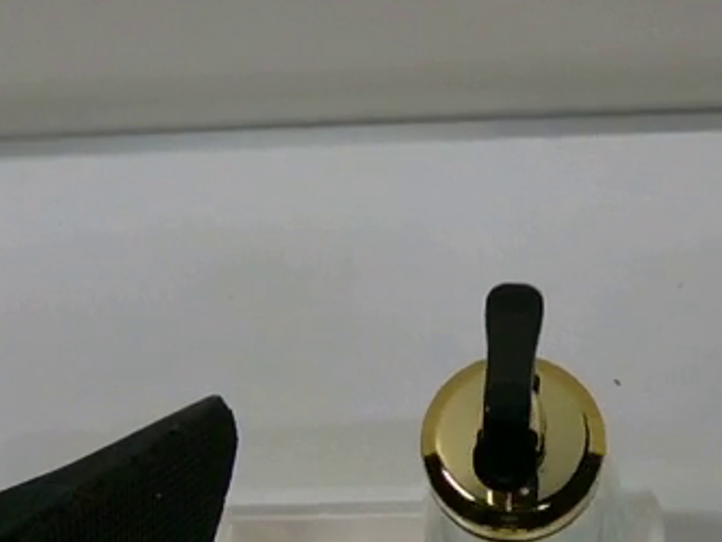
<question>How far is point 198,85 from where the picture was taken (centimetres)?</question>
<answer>54.3 centimetres.</answer>
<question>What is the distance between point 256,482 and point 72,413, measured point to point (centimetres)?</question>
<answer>11.7 centimetres.</answer>
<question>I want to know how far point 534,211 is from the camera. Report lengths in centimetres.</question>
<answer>48.4 centimetres.</answer>
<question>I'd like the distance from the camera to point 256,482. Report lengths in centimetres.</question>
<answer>44.8 centimetres.</answer>
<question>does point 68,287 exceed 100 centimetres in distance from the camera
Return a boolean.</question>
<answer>False</answer>
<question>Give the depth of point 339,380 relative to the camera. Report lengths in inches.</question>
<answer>18.2 inches.</answer>
